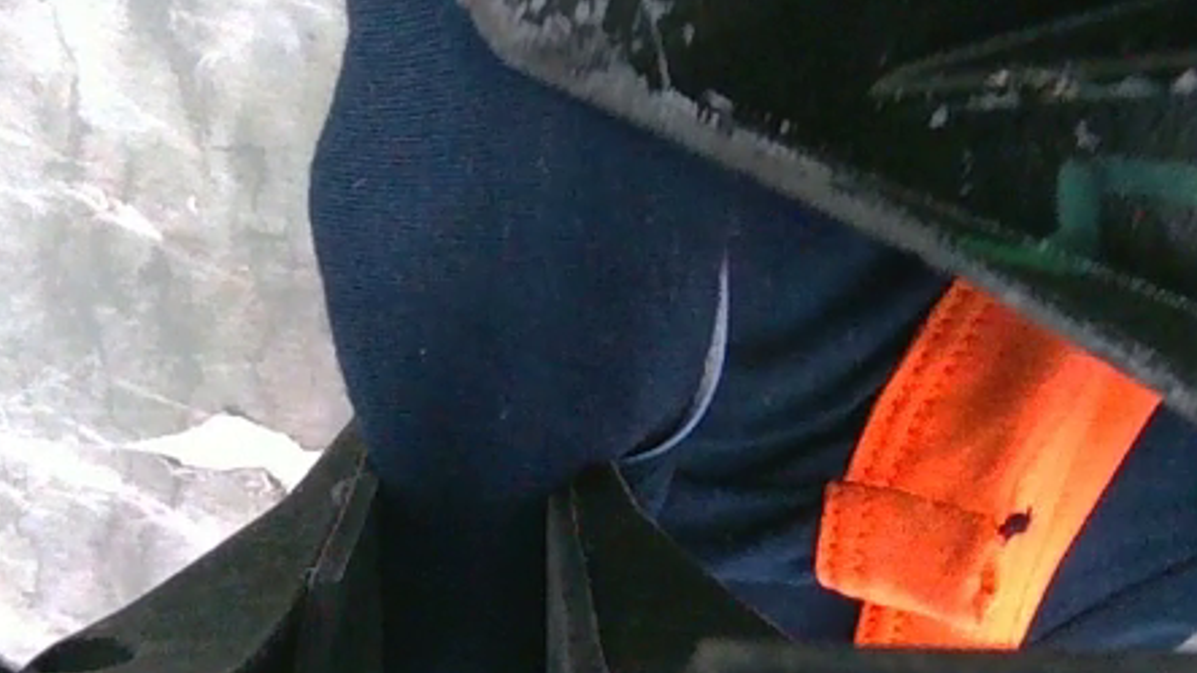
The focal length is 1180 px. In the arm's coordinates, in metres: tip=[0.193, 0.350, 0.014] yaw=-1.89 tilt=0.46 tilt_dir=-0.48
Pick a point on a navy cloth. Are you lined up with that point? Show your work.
Navy cloth: at (603, 309)
Spot straight below the gripper: (470, 405)
Error right in the image ≈ 0.011 m
Error up in the image ≈ 0.029 m
Image right, in the arm's axes = (cos(yaw), sin(yaw)) = (cos(-1.89), sin(-1.89)) = (-0.314, -0.949)
Image up, in the arm's axes = (-sin(yaw), cos(yaw)) = (0.949, -0.314)
Move = error right × image right + error up × image up = 0.011 × (-0.314, -0.949) + 0.029 × (0.949, -0.314) = (0.024, -0.020) m
Goal = tip + move = (0.193, 0.350) + (0.024, -0.020) = (0.217, 0.330) m
Length of the move = √(0.024² + (-0.020)²) = 0.031 m
Lined up (within 0.02 m)? 0.031 ≥ 0.02, so no
